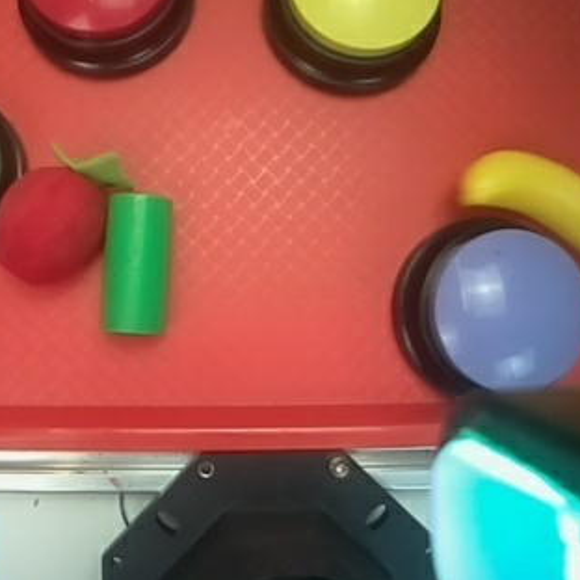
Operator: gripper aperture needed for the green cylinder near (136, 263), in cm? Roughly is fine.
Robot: about 3 cm
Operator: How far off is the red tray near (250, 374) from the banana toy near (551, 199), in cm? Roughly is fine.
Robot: about 16 cm
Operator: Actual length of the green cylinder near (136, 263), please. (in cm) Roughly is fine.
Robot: about 6 cm
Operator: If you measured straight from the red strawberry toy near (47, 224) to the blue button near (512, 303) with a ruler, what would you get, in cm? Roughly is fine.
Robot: about 20 cm
